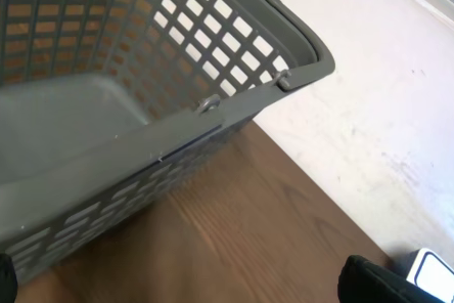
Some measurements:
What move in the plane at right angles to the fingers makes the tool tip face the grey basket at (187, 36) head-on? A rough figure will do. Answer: 1 cm to the right, 2 cm up
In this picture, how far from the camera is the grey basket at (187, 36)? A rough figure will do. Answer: 44 cm
